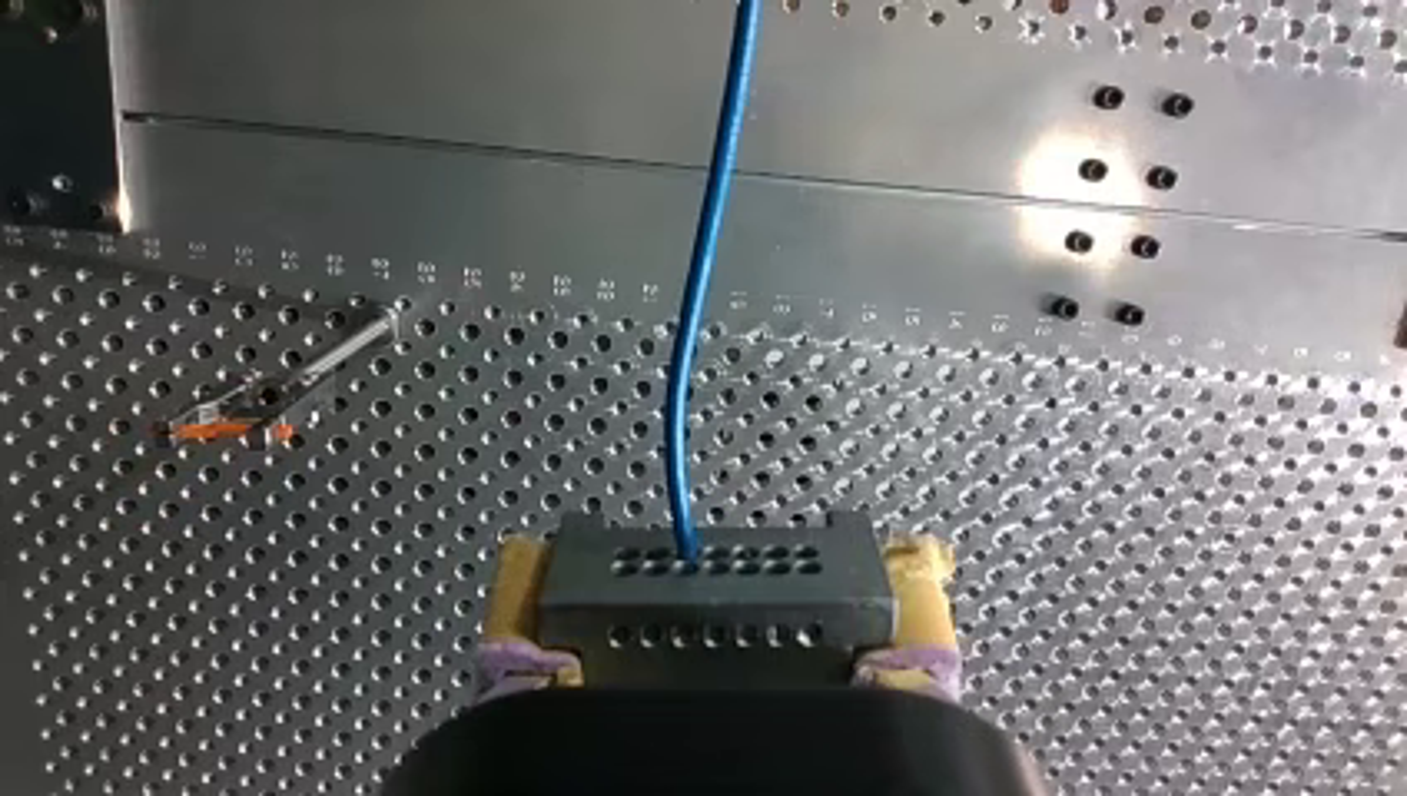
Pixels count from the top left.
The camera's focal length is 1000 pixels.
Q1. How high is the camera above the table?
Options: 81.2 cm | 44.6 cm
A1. 44.6 cm

